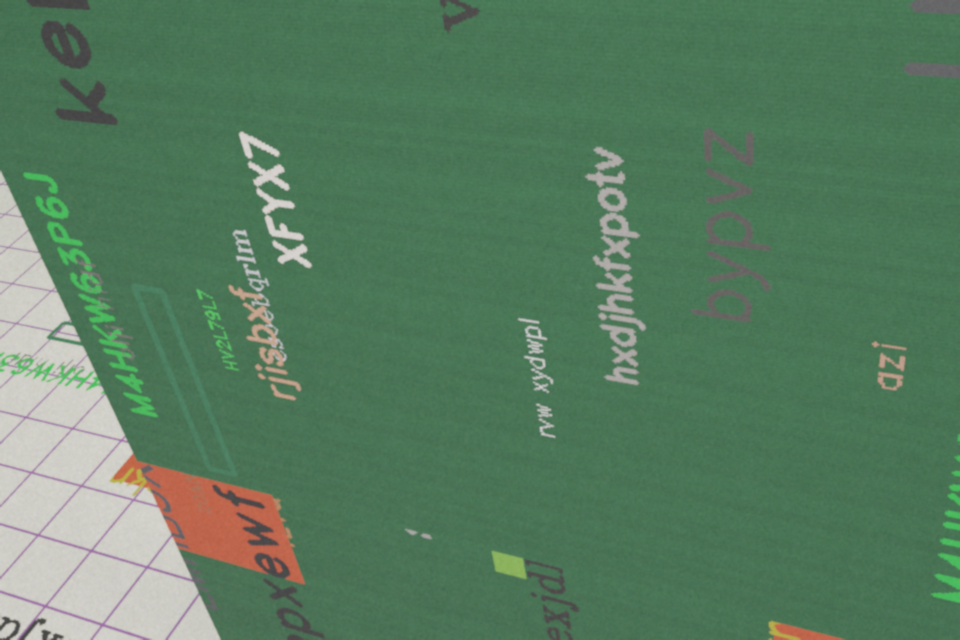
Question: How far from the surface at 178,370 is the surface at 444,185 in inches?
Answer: Around 3.7 in.

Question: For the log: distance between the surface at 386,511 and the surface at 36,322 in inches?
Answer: Around 12.4 in.

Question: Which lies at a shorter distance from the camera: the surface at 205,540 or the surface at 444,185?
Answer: The surface at 444,185.

